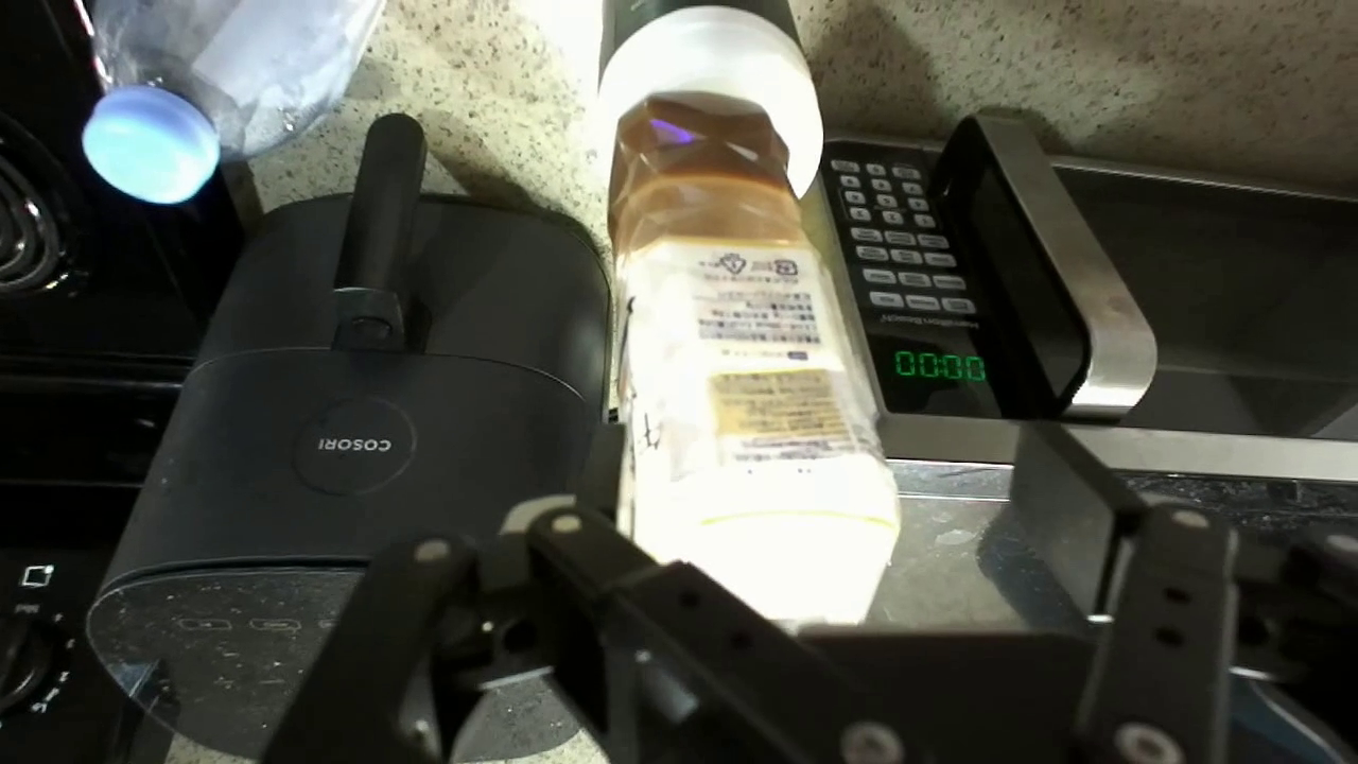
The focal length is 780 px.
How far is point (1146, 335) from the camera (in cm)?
33.6
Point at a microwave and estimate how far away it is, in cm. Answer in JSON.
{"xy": [1115, 298], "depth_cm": 34.8}
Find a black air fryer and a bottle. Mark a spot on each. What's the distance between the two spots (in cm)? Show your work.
Black air fryer: at (394, 401), depth ≈ 41.9 cm
Bottle: at (224, 70), depth ≈ 24.8 cm
Gap across the image ≈ 11.0 cm
Depth gap = 41.9 − 24.8 = 17.1 cm
Distance = √(gap across the image² + depth gap²) = √(11.0² + 17.1²) = 20.3 cm
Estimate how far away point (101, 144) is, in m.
0.225
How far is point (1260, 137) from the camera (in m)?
0.546
